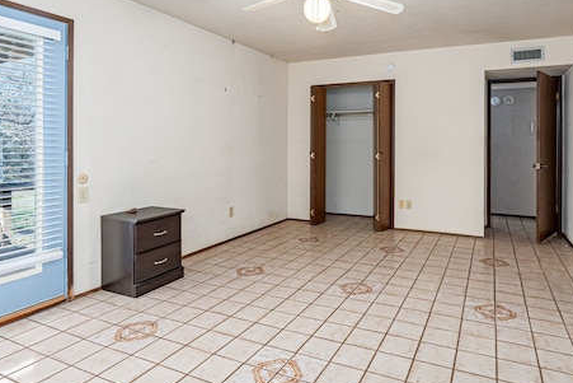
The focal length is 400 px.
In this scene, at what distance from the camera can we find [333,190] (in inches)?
267

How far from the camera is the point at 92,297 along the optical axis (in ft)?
10.9

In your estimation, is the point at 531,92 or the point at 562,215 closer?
the point at 562,215

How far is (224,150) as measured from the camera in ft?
15.7

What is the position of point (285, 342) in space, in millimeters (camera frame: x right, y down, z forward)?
(0, 896, 2462)

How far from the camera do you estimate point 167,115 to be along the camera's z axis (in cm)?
397

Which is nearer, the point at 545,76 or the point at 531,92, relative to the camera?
the point at 545,76

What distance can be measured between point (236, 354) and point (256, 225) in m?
3.20

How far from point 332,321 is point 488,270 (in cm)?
188

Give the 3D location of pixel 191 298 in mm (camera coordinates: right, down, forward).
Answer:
(-725, 815, 3217)

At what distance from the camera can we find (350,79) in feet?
18.4

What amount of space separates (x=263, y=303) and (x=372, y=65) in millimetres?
3771

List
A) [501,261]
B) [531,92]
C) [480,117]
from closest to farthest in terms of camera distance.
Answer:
[501,261], [480,117], [531,92]

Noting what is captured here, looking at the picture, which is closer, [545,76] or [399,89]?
[545,76]

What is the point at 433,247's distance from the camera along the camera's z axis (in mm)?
4568

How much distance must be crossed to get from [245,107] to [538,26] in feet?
11.4

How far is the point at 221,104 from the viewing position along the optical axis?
4.69 m

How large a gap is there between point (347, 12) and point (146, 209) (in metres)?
2.61

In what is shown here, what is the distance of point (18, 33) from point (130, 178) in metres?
1.37

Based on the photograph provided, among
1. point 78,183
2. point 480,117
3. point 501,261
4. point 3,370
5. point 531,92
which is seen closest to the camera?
point 3,370

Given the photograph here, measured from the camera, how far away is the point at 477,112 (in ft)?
15.9

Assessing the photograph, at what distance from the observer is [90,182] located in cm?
331

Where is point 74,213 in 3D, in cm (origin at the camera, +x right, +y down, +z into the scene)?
(-161, 15, 322)
